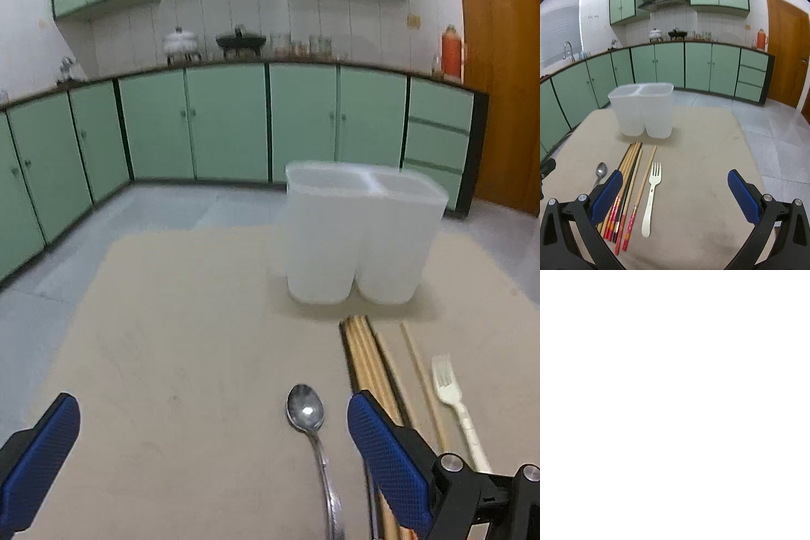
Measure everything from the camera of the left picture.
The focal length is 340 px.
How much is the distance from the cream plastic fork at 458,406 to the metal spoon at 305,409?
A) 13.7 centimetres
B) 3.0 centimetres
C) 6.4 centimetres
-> A)
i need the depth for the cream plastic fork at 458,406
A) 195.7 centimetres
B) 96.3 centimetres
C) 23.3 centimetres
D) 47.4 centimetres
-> C)
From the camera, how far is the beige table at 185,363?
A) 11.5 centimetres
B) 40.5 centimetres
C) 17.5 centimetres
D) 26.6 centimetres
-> D)
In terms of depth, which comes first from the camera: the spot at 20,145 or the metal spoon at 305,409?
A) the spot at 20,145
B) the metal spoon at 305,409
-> B)
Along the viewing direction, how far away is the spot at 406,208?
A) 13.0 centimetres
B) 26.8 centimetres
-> B)
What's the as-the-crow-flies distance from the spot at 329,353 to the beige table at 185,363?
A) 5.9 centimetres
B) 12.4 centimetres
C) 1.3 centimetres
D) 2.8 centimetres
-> B)
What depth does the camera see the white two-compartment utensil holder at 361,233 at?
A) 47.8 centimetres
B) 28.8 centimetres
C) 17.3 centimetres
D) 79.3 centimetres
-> B)
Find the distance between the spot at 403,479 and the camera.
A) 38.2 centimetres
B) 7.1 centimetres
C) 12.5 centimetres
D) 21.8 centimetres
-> B)
